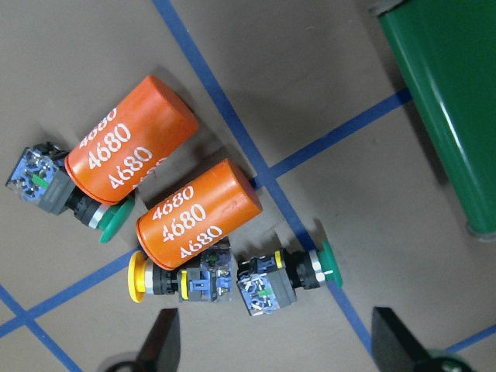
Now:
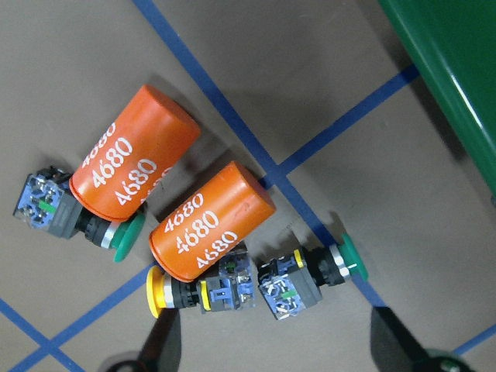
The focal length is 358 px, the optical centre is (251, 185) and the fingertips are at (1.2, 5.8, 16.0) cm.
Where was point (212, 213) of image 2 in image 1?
[200, 207]
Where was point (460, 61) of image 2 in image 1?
[451, 91]
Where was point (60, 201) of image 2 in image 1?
[53, 177]
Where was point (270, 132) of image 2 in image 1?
[265, 135]
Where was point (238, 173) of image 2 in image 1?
[230, 171]
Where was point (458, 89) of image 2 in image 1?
[446, 118]
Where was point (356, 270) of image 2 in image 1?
[331, 276]
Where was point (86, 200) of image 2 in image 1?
[79, 179]
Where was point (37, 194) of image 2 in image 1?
[32, 167]
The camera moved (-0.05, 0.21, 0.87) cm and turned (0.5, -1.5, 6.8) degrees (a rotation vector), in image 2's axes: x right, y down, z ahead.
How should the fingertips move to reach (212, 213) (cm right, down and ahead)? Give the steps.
In image 1: (200, 207)
Lens distortion: small
Corrected for the turn = (200, 207) rotated by (-0.5, 1.5, -6.8) degrees = (213, 215)
Shift in y = 215 - 213 = 2 px, too small to triangulate
Depth by eye ≈ 22.9 cm
Right of the camera = (x - centre x) × depth / focal length = (212 - 251) × 22.9 / 358 = -2.5 cm
Down from the camera = (y - centre y) × depth / focal length = (213 - 185) × 22.9 / 358 = 1.8 cm
From the fingertips = (right, down, depth) - fingertips = (-2.5, 1.8, 22.9) - (1.2, 5.8, 16.0) = (-3.7, -4.0, 6.9) cm
Would closing now pinch that exact spot? no
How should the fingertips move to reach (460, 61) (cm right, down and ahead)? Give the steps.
In image 1: (451, 91)
Lens distortion: small
Corrected for the turn = (451, 91) rotated by (-0.5, 1.5, -6.8) degrees = (450, 69)
Shift in x = 450 - 460 = -10 px
Pixels from centre = 450 - 251 = 199 px
Depth = (focal length × move right - pixels from centre × move ahead) / shift = (358 × (-0.05) - 199 × 0.87) / (-10) = (-17.9 - 173.13) / (-10) = -191.03 / (-10) = 19.1 cm
Right of the camera = (x - centre x) × depth / focal length = (460 - 251) × 19.1 / 358 = 11.2 cm
Down from the camera = (y - centre y) × depth / focal length = (61 - 185) × 19.1 / 358 = -6.6 cm
From the fingertips = (right, down, depth) - fingertips = (11.2, -6.6, 19.1) - (1.2, 5.8, 16.0) = (10.0, -12.4, 3.1) cm
Would closing now pinch that exact spot? no
